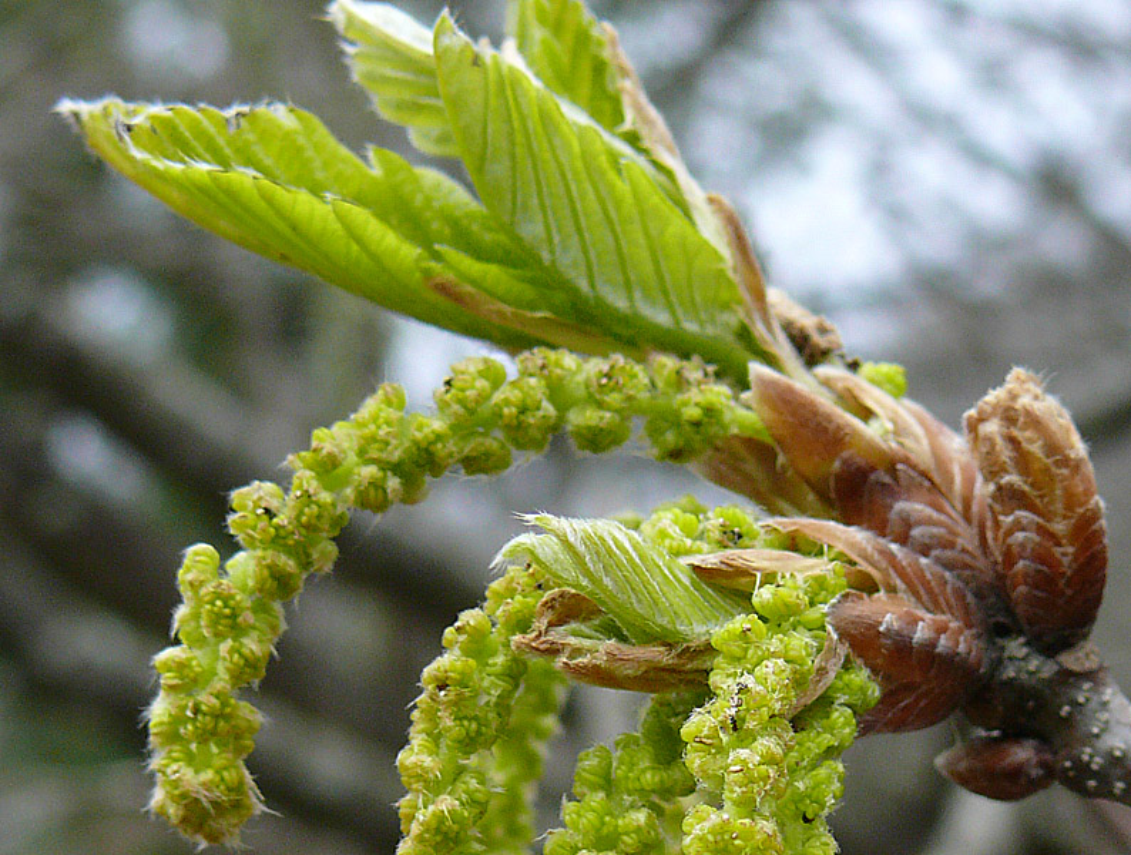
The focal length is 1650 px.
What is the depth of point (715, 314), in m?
0.059
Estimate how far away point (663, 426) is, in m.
0.055
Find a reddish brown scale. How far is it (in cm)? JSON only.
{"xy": [1040, 509], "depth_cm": 5.3}
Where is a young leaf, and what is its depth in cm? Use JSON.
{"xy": [329, 211], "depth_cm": 5.6}
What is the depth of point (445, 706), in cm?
4.7
